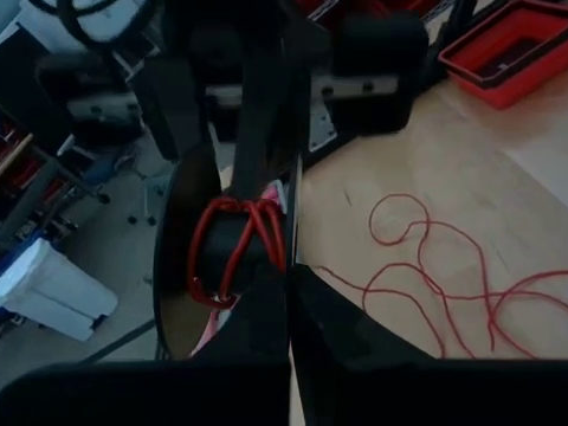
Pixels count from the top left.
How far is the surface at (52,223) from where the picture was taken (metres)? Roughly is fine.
3.6 m
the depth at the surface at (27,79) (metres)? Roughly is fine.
3.7 m
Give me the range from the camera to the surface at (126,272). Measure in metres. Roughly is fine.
2.7 m
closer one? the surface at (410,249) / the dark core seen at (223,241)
the dark core seen at (223,241)
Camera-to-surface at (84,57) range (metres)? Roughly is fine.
0.2 m
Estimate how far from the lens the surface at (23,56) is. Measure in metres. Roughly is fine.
3.7 m
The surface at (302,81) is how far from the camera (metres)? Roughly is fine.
0.2 m
